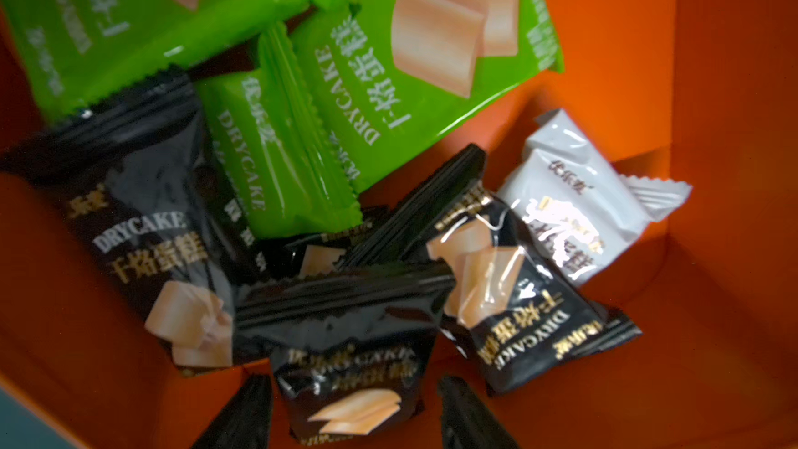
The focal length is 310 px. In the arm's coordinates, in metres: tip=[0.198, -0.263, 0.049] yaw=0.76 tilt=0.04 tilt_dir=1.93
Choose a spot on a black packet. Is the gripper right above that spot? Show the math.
Black packet: pixel (350, 358)
Spot straight below the gripper: (357, 395)
Error right in the image ≈ -0.002 m
Error up in the image ≈ 0.017 m
Image right, in the arm's axes = (cos(yaw), sin(yaw)) = (cos(0.76), sin(0.76)) = (0.725, 0.689)
Image up, in the arm's axes = (-sin(yaw), cos(yaw)) = (-0.689, 0.725)
Move = error right × image right + error up × image up = -0.002 × (0.725, 0.689) + 0.017 × (-0.689, 0.725) = (-0.013, 0.011) m
Target = tip + move = (0.198, -0.263) + (-0.013, 0.011) = (0.185, -0.252) m
Length of the move = √((-0.013)² + 0.011²) = 0.017 m
Lined up (within 0.02 m)? 0.017 < 0.02, so yes
